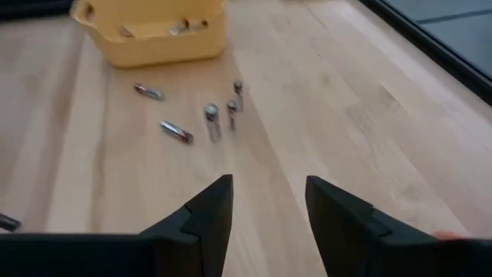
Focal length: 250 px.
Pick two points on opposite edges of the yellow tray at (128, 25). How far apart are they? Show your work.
Physical size ~ 18.2 cm
Edges: (88, 33), (224, 33)
Size in the image = 224 - 88 = 136 px
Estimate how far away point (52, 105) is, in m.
0.327
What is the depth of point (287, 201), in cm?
24.4
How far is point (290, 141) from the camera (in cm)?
28.8
